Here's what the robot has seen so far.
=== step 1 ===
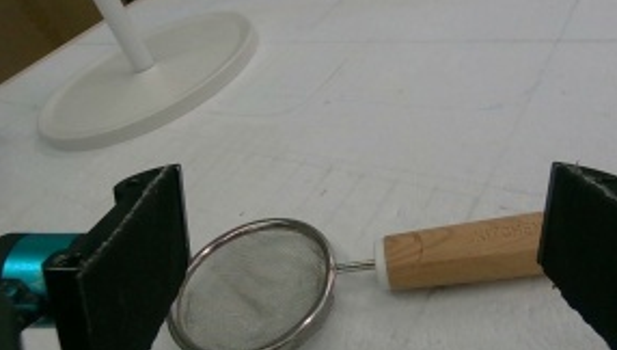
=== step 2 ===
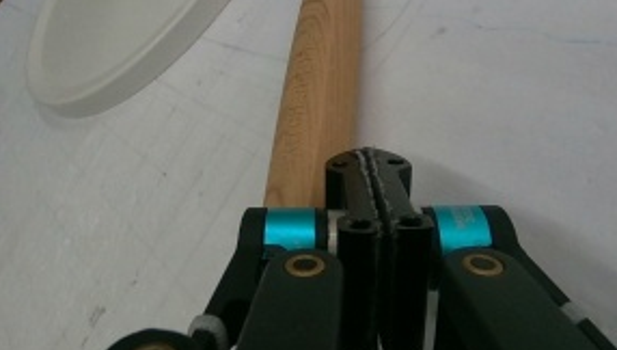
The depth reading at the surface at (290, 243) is 3.2 inches.
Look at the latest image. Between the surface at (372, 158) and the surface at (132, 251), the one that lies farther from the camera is the surface at (132, 251).
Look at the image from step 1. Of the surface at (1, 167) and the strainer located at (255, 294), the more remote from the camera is the surface at (1, 167).
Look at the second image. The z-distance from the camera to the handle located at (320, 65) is 4.5 inches.
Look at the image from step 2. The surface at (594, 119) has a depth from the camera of 3.8 inches.
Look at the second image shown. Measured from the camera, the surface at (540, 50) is 4.3 inches away.
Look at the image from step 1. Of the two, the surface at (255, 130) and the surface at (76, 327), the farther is the surface at (255, 130).
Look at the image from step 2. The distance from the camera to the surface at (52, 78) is 10.2 inches.
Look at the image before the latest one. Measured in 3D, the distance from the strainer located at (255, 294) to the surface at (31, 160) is 10.9 inches.
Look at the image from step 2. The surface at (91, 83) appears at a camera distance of 8.8 inches.
